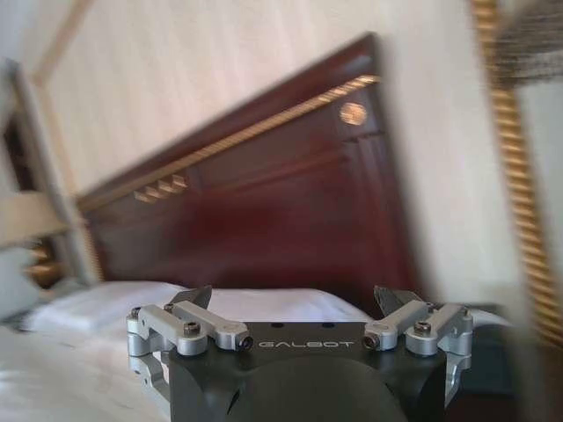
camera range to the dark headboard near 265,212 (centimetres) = 104
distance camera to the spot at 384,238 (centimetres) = 80
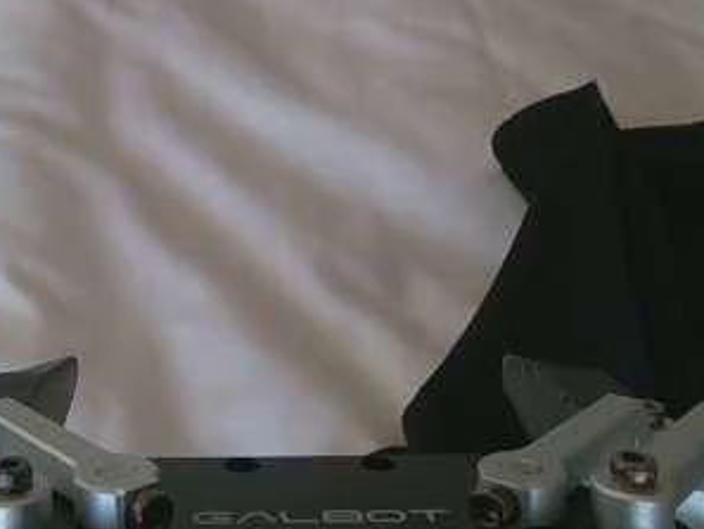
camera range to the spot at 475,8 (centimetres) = 54
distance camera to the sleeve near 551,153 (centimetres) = 38
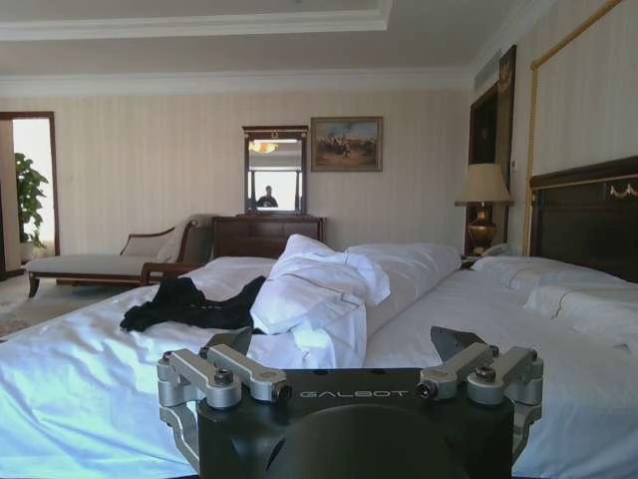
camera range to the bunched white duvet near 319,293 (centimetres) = 98
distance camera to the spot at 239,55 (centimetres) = 387
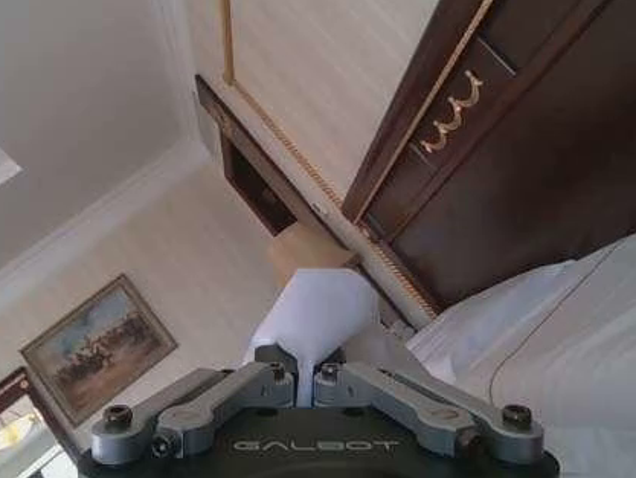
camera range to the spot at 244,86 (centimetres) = 248
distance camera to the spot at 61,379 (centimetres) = 359
